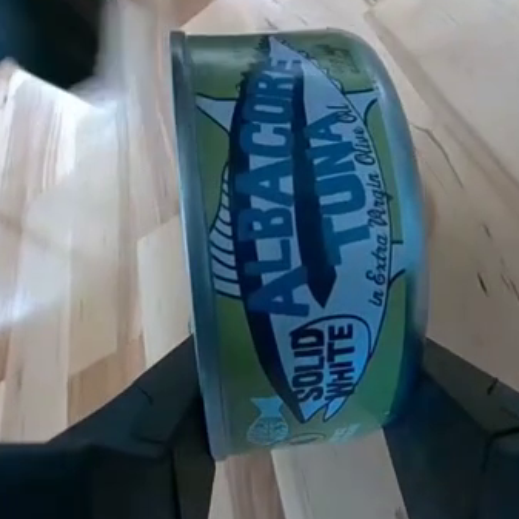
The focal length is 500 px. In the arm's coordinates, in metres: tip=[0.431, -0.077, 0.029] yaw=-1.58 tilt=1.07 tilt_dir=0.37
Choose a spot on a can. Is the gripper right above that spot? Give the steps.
Can: at (302, 205)
Going straight down, the gripper lands at: (371, 394)
Gap right in the image ≈ 0.025 m (measured parallel to the ground, though from here the point appears left of the landing spot)
Gap up in the image ≈ -0.003 m
Image right, in the arm's axes = (cos(yaw), sin(yaw)) = (cos(-1.58), sin(-1.58)) = (-0.009, -1.000)
Image up, in the arm's axes = (-sin(yaw), cos(yaw)) = (1.000, -0.009)
Move = gap right · image right + gap up · image up = 0.025 · (-0.009, -1.000) + (-0.003) · (1.000, -0.009) = (-0.003, -0.025) m
Goal = tip + move = (0.431, -0.077) + (-0.003, -0.025) = (0.428, -0.102) m
Distance to move = √((-0.003)² + (-0.025)²) = 0.025 m
Lined up (within 0.02 m)? 0.025 ≥ 0.02, so no
